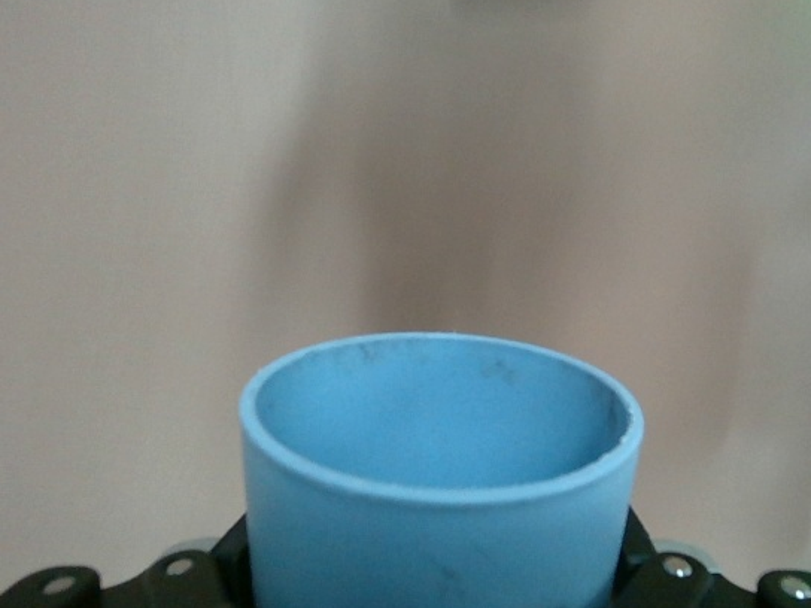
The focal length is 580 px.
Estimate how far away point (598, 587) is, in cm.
10.7
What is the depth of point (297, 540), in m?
0.095
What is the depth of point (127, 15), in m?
0.388
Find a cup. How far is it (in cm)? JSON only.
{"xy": [495, 494], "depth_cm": 8.8}
